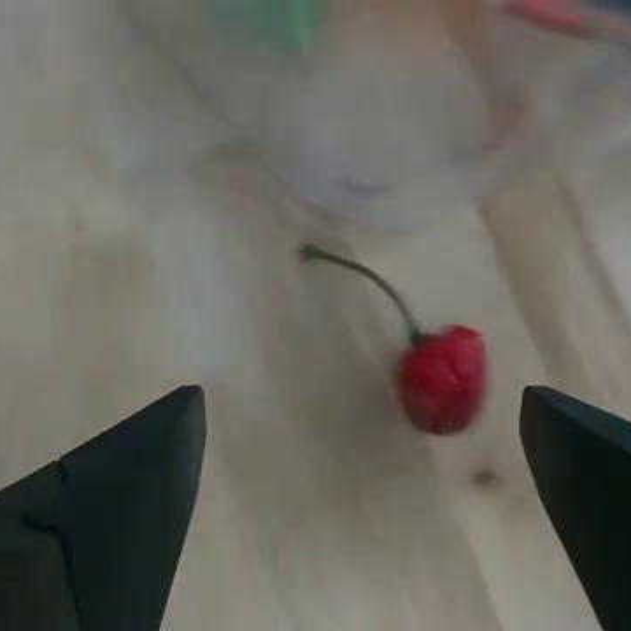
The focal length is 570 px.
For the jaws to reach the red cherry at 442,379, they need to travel 1.3 centimeters right, 0.2 centimeters up and 0.9 centimeters forward.
